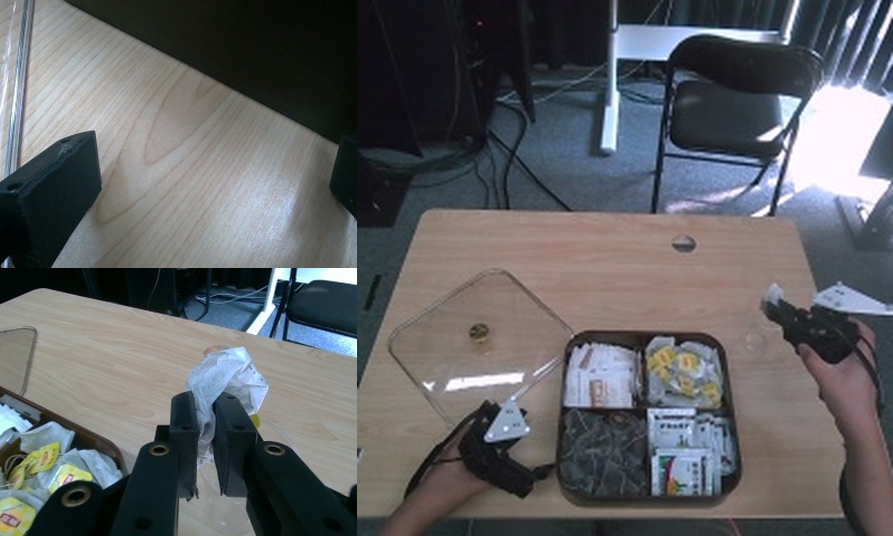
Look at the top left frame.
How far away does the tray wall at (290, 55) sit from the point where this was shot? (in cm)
8 centimeters
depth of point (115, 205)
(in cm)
9 centimeters
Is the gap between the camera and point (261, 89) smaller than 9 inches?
yes
